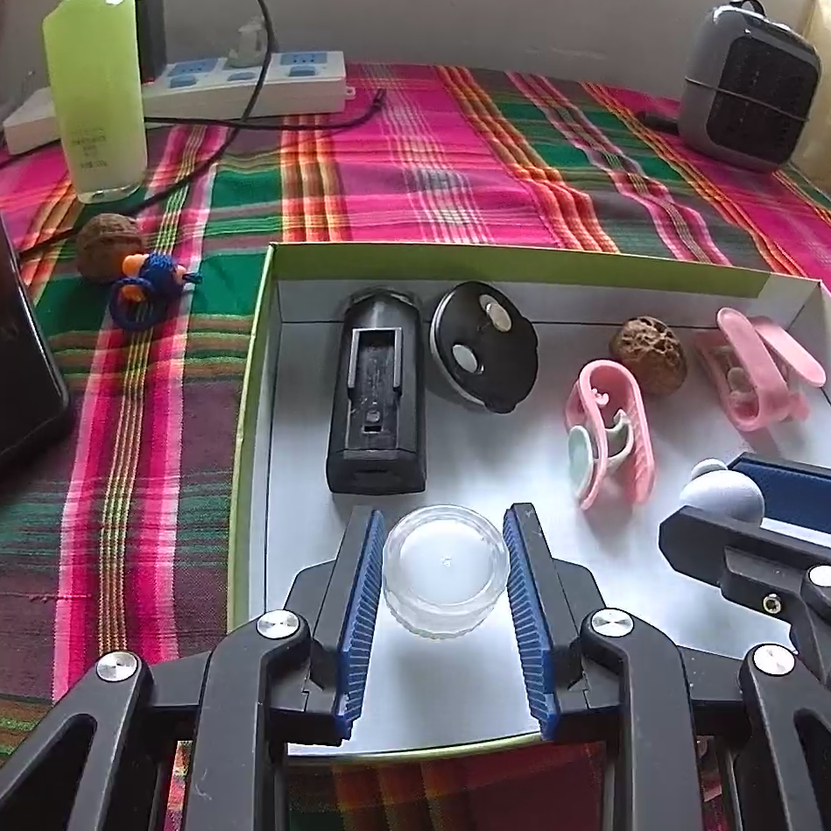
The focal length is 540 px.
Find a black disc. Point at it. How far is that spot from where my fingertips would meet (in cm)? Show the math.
Where the fingertips would meet: at (439, 523), depth ~ 13.1 cm
Black disc: at (485, 358), depth ~ 16.5 cm
Ahead = object depth - fingertip depth = 16.5 - 13.1 = 3.4 cm
Right of the fingertips ~ 1.4 cm
Down from the fingertips ~ -4.2 cm
Straight-line distance = sqrt(ahead**2 + right**2 + down**2) = sqrt(3.4**2 + 1.4**2 + (-4.2)**2) = 5.6 cm
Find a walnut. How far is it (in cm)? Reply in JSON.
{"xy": [645, 355], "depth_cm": 17.2}
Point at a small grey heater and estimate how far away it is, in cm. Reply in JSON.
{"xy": [746, 86], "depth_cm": 32.3}
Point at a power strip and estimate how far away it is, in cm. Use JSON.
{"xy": [248, 81], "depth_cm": 29.3}
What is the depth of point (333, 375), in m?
0.175
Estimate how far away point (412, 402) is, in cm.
14.8
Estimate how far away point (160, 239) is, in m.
0.216
